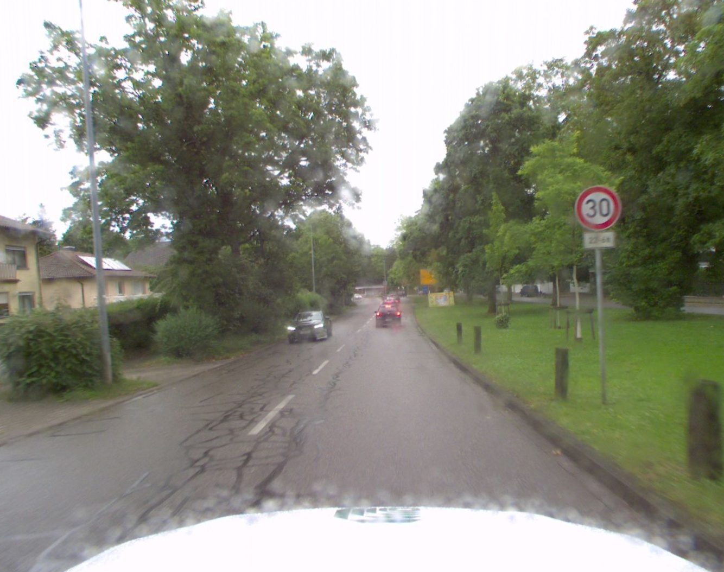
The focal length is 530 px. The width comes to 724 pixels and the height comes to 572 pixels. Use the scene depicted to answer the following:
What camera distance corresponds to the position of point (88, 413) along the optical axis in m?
9.09

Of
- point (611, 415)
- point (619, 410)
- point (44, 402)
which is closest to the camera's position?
point (611, 415)

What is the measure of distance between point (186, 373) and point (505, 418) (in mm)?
9711

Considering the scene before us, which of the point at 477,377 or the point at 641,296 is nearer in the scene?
the point at 477,377

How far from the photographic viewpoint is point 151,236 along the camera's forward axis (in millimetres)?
25429

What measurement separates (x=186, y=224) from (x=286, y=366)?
24.1 feet

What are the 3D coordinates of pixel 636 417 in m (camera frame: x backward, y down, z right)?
(-6.14, 1.54, 3.27)

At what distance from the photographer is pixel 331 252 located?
5712cm

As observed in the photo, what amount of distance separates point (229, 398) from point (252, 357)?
29.5 ft

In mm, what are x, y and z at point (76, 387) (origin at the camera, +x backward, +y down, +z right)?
(-10756, 2066, -5828)

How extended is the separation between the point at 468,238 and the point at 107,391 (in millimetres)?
30463

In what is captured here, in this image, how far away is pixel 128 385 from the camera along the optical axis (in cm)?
1157

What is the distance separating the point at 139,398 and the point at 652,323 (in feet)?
66.9

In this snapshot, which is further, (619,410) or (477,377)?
(477,377)

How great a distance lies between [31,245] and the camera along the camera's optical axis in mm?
34791

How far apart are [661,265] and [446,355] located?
14.7 meters

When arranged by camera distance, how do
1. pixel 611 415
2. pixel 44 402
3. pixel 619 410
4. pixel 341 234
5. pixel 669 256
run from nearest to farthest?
pixel 611 415, pixel 619 410, pixel 44 402, pixel 669 256, pixel 341 234

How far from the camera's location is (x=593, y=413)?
6148 millimetres

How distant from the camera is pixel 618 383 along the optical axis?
28.3ft

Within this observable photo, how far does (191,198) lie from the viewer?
1873 centimetres

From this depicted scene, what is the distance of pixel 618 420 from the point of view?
19.4 feet

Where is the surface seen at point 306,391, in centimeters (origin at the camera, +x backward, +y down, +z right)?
(-962, 192, -102)

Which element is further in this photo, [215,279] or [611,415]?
[215,279]
